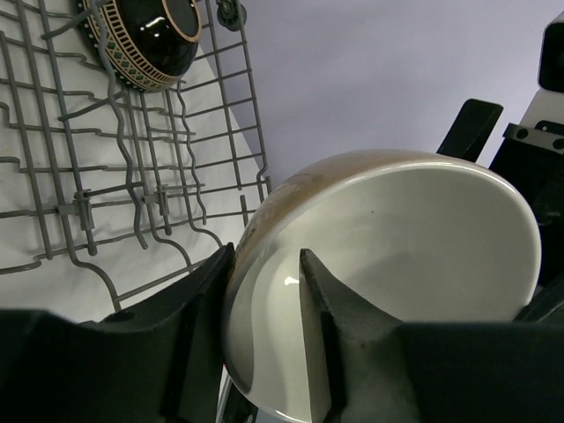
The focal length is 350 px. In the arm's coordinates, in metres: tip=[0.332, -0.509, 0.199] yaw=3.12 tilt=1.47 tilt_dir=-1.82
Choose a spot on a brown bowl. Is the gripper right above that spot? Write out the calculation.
Brown bowl: pixel (397, 230)
Where the gripper would land: (12, 287)
Error right in the image ~ 0.031 m
Error up in the image ~ 0.016 m
Image right, in the arm's axes = (cos(yaw), sin(yaw)) = (cos(3.12), sin(3.12)) = (-1.000, 0.022)
Image up, in the arm's axes = (-sin(yaw), cos(yaw)) = (-0.022, -1.000)
Move = error right * image right + error up * image up = 0.031 * (-1.000, 0.022) + 0.016 * (-0.022, -1.000) = (-0.031, -0.015) m
Goal = tip + move = (0.332, -0.509) + (-0.031, -0.015) = (0.301, -0.524) m
Length of the move = sqrt((-0.031)**2 + (-0.015)**2) = 0.034 m
Lined up (within 0.02 m)? 0.034 >= 0.02, so no
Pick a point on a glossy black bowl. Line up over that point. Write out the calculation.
Glossy black bowl: pixel (145, 40)
Where the gripper would land: (12, 287)
Error right in the image ~ 0.000 m
Error up in the image ~ 0.195 m
Image right, in the arm's axes = (cos(yaw), sin(yaw)) = (cos(3.12), sin(3.12)) = (-1.000, 0.022)
Image up, in the arm's axes = (-sin(yaw), cos(yaw)) = (-0.022, -1.000)
Move = error right * image right + error up * image up = 0.000 * (-1.000, 0.022) + 0.195 * (-0.022, -1.000) = (-0.004, -0.195) m
Goal = tip + move = (0.332, -0.509) + (-0.004, -0.195) = (0.328, -0.704) m
Length of the move = sqrt((-0.004)**2 + (-0.195)**2) = 0.195 m
Already lined up (within 0.02 m)? 0.195 >= 0.02, so no
